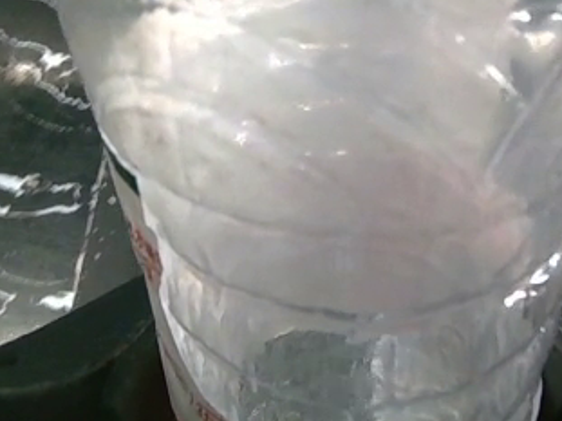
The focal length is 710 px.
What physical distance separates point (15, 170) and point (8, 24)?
0.072 m

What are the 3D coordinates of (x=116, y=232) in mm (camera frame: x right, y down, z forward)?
(-77, 9, 345)

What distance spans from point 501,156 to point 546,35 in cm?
1.2

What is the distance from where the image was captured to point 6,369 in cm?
7.7

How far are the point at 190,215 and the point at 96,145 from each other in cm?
29.4

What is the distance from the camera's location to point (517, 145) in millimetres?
63

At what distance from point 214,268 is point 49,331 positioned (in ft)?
0.114

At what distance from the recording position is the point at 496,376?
70mm

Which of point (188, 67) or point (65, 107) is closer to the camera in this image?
point (188, 67)

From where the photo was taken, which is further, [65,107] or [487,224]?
[65,107]

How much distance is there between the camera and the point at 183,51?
0.212 feet

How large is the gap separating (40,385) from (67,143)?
287 mm

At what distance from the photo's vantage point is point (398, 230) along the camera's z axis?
0.206ft

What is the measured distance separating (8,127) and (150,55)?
28.6cm

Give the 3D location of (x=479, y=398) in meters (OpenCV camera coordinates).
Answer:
(0.020, 0.019, 0.070)

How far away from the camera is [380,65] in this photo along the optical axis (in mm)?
59

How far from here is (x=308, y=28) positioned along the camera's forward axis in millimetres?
60

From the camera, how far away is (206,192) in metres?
0.066

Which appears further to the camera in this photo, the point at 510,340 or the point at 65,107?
the point at 65,107

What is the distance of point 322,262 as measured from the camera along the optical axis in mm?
64

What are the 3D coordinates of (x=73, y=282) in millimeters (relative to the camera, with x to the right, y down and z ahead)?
(-91, 31, 327)
